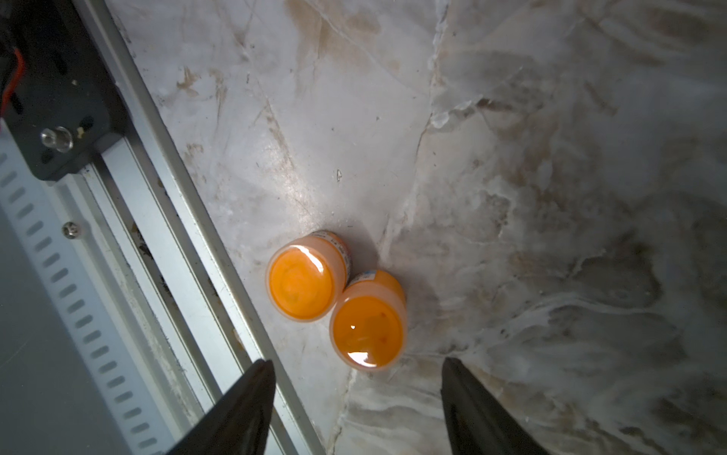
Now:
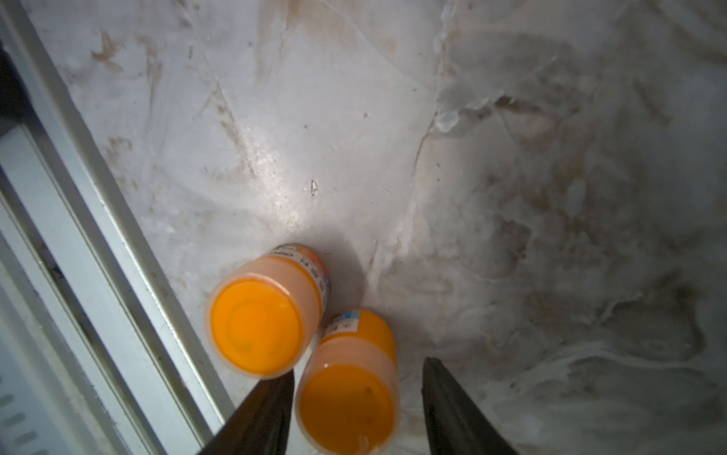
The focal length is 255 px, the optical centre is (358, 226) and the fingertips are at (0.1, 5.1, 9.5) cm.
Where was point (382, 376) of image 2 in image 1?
[394, 306]
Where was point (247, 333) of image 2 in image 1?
[295, 288]
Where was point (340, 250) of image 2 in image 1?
[360, 223]
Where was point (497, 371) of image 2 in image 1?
[489, 319]
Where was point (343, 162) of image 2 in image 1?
[361, 155]
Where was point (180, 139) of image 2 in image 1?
[239, 143]
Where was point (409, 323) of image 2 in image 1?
[415, 281]
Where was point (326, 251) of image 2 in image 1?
[349, 224]
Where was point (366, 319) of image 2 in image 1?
[381, 275]
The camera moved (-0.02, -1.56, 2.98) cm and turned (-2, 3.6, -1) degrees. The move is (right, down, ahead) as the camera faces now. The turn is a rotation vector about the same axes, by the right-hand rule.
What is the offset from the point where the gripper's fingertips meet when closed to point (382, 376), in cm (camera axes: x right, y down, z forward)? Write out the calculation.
In image 1: (394, 306)
Lens distortion: small
With the camera's turn undone = (394, 306) rotated by (2, -3.6, 1) degrees = (376, 296)
Disparity in y = 296 − 376 = -80 px
Pixels from centre = 296 − 226 = 70 px
Depth = (focal length × move down − pixels from centre × move ahead) / disparity = (255 × (-1.56) − 70 × 2.98) / (-80) = (-397.8 − 208.6) / (-80) = -606.4 / (-80) = 7.6 cm
Right of the camera ≈ 0.7 cm
Down from the camera ≈ 4.2 cm
Offset = (right, down, depth) − fingertips = (0.7, 4.2, 7.6) − (0.1, 5.1, 9.5) = (0.6, -0.9, -1.9) cm
Between the fingers? maybe
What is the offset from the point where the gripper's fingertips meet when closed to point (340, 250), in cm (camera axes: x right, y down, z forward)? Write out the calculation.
In image 1: (360, 223)
Lens distortion: small
With the camera's turn undone = (360, 223) rotated by (2, -3.6, 1) degrees = (344, 214)
Disparity in y = 214 − 250 = -36 px
Pixels from centre = 214 − 226 = -12 px
Depth = (focal length × move down − pixels from centre × move ahead) / disparity = (255 × (-1.56) − (-12) × 2.98) / (-36) = (-397.8 − (-35.76)) / (-36) = -362.04 / (-36) = 10.1 cm
Right of the camera = (x − centre x) × depth / focal length = (340 − 358) × 10.1 / 255 = -0.7 cm
Down from the camera = (y − centre y) × depth / focal length = (250 − 226) × 10.1 / 255 = 1.0 cm
Offset = (right, down, depth) − fingertips = (-0.7, 1.0, 10.1) − (0.1, 5.1, 9.5) = (-0.8, -4.1, 0.6) cm
Between the fingers? no
